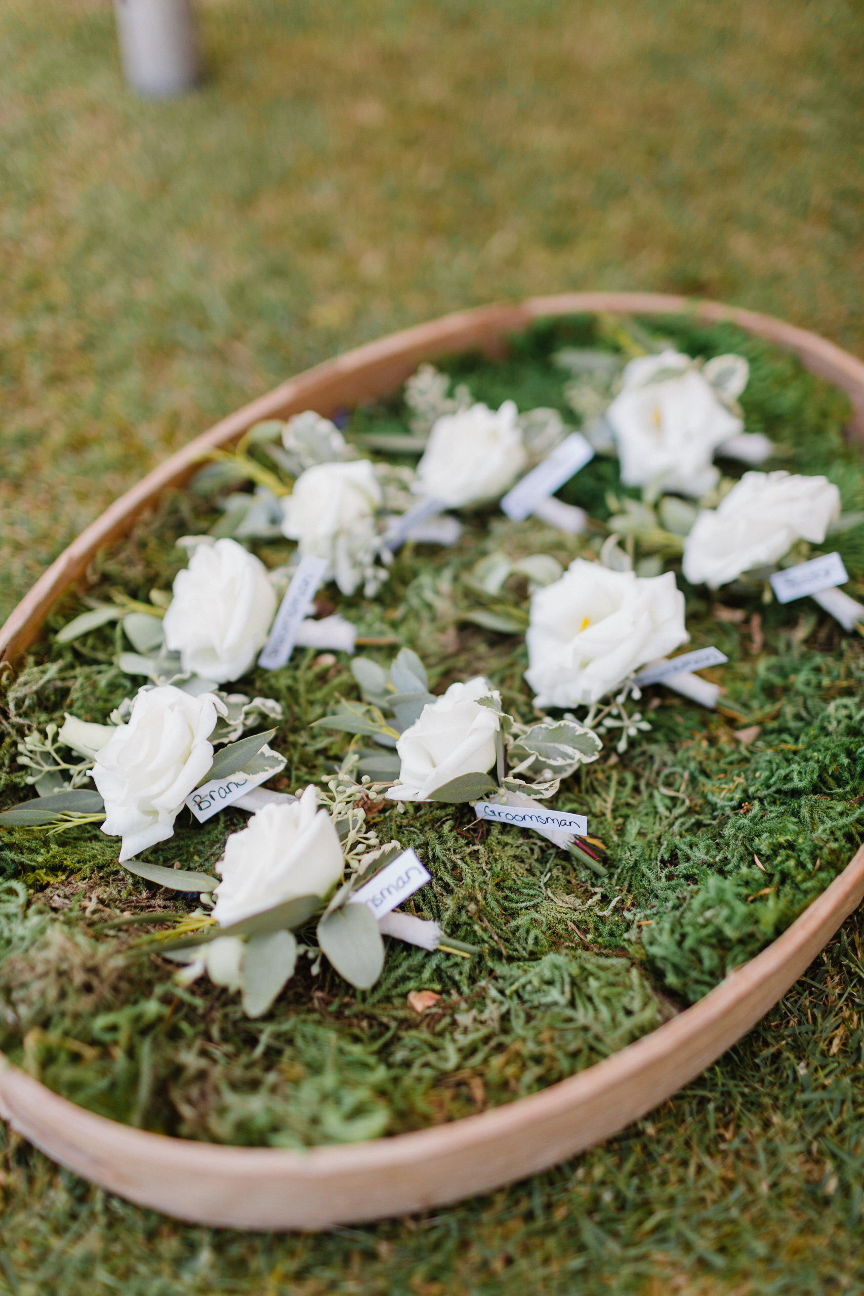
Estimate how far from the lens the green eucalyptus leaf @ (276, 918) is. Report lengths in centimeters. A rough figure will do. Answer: 29
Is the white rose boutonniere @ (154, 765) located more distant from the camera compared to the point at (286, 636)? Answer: No
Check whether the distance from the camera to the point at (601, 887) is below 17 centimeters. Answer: No
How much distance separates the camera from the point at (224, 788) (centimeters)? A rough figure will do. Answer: 33
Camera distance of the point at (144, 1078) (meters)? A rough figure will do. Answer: 0.27
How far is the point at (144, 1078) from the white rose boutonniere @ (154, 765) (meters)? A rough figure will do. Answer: 0.09
